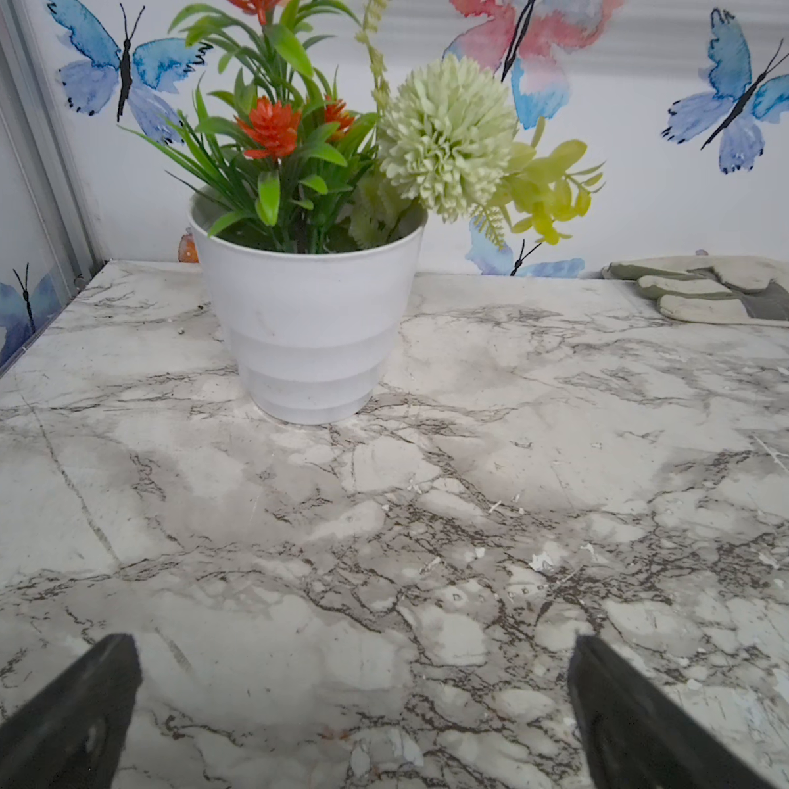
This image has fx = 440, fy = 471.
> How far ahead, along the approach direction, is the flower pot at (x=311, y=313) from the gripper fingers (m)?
about 0.147 m
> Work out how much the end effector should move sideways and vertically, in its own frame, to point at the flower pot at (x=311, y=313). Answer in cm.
left: 1.7 cm, up: 2.7 cm
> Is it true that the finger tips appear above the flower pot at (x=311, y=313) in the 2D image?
no
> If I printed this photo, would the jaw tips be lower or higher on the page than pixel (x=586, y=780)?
higher
